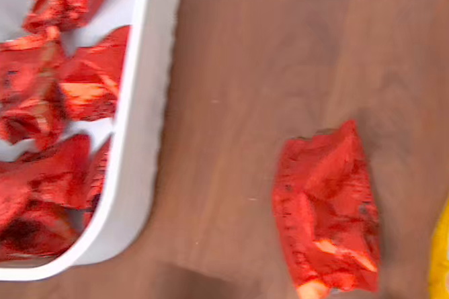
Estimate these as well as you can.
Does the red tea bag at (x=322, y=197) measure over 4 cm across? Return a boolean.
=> true
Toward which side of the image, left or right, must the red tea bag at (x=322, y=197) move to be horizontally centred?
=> left
